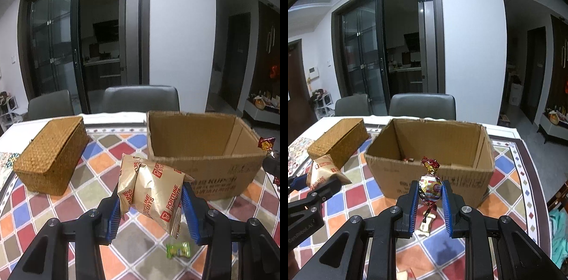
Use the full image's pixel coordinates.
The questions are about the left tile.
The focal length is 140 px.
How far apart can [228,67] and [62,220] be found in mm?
3624

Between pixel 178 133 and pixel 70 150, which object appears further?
pixel 70 150

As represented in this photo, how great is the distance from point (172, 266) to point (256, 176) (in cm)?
34.8

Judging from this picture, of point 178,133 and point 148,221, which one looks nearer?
point 148,221

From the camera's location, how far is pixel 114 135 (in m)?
0.519

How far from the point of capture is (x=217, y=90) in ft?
10.039

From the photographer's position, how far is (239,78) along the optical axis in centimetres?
214.0

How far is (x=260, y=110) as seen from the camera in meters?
1.589

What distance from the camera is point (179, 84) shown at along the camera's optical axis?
1.270 metres

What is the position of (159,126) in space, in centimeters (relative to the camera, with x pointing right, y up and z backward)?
(4.4, 3.0, -33.0)

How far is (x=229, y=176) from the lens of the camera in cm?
22.0

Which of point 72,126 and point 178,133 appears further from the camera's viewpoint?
point 72,126

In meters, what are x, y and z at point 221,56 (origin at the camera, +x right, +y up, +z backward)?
(1.863, 2.028, -2.605)

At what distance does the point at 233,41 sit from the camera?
2.064 m

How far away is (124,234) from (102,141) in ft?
1.072

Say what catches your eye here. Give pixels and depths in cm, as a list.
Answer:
- open cardboard box (204, 175): 21.6 cm
- green candy (178, 249): 19.7 cm
- closed wicker basket (54, 154): 31.0 cm
- chequered tablecloth (44, 215): 26.7 cm

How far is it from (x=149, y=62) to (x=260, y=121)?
6.767 feet

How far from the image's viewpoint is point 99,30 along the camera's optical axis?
8.596 ft
